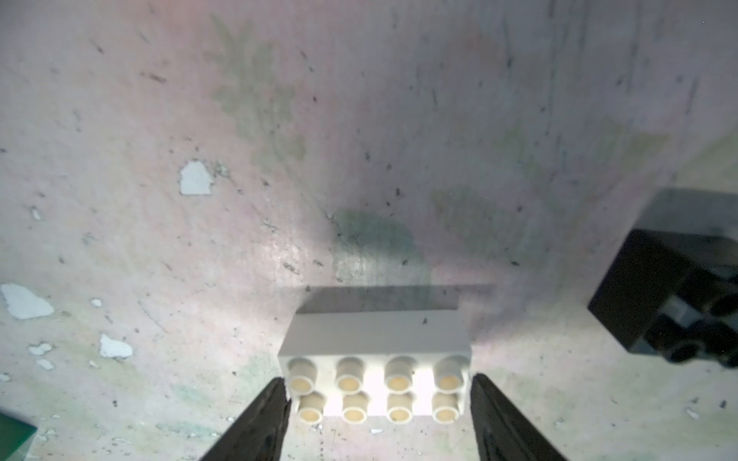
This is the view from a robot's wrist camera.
How far does the nearby black brick near (670, 294) sit from the white brick near (375, 339), in cm? A rough figure will do.
9

Q: distance between point (360, 52) and point (522, 169), in cm? A rough figure will do.
5

depth from camera for point (556, 24)
(in cm) A rough figure will do.
6

So how far away from us is the nearby black brick near (670, 294) in this picture, in cm? A rough figure will do.
7

Less than 20 cm from the camera: is that where the white brick near (375, 339) is?
Yes.

Depth reading at point (78, 179), in cm? A rough figure will do.
8

